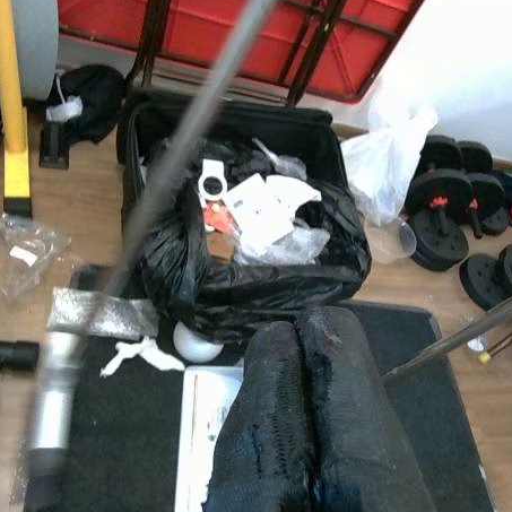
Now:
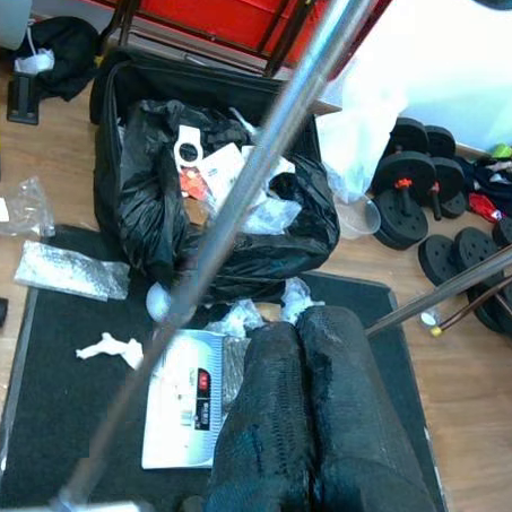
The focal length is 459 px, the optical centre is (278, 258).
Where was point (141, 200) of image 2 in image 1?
[164, 240]
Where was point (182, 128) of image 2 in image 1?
[205, 162]
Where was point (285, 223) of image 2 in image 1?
[314, 252]
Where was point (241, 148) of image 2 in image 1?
[266, 178]
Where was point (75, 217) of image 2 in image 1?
[104, 256]
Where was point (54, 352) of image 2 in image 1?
[84, 394]
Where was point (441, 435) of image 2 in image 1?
[498, 473]
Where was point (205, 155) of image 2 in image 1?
[229, 187]
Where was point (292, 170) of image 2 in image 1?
[318, 197]
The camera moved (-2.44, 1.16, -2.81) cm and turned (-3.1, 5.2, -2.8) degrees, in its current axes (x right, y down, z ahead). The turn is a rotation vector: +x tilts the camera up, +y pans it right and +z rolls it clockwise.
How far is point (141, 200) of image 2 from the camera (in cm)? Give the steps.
Same point in image 1: (164, 240)
Lens distortion: small
Corrected for the turn = (164, 240) rotated by (3.1, -5.2, 2.8) degrees = (120, 207)
Parallax in x = 120 - 141 = -21 px
Pixels from centre = 120 - 278 = -158 px
Depth = (focal length * move right - pixels from centre * move ahead) / parallax = (459 * (-2.44) - (-158) * (-2.81)) / (-21) = (-1119.96 - 443.98) / (-21) = -1563.94 / (-21) = 74.5 cm
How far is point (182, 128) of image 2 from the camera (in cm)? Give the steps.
Same point in image 1: (205, 162)
Lens distortion: small
Corrected for the turn = (205, 162) rotated by (3.1, -5.2, 2.8) degrees = (166, 129)
Parallax in x = 166 - 182 = -16 px
Pixels from centre = 166 - 278 = -112 px
Depth = (focal length * move right - pixels from centre * move ahead) / parallax = (459 * (-2.44) - (-112) * (-2.81)) / (-16) = (-1119.96 - 314.72) / (-16) = -1434.68 / (-16) = 89.7 cm
